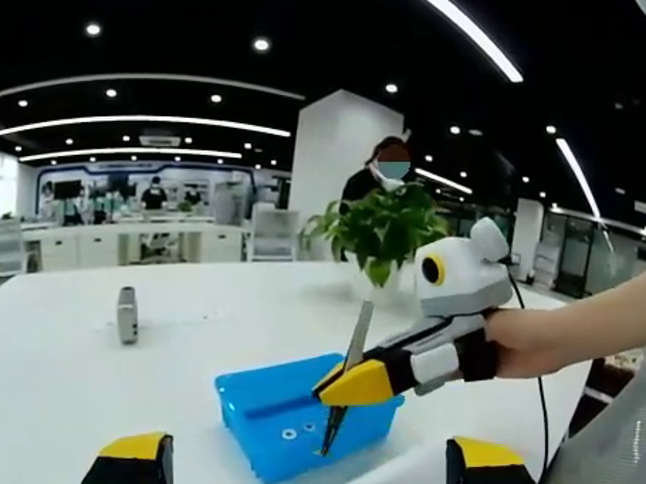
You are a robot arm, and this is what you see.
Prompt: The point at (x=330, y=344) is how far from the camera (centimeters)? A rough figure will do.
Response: The depth of the point at (x=330, y=344) is 51 centimeters.

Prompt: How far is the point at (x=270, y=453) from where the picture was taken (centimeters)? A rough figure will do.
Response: The range from the camera to the point at (x=270, y=453) is 18 centimeters.

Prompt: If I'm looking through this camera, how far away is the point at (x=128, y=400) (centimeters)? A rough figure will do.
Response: The point at (x=128, y=400) sits 26 centimeters from the camera.

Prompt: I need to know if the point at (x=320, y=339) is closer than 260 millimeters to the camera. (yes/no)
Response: No

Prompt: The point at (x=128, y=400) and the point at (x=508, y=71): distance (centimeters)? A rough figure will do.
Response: As the crow flies, the point at (x=128, y=400) to the point at (x=508, y=71) is 263 centimeters.

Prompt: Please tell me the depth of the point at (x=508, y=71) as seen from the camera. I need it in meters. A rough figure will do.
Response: From the viewpoint of this photo, the point at (x=508, y=71) is 1.67 meters away.

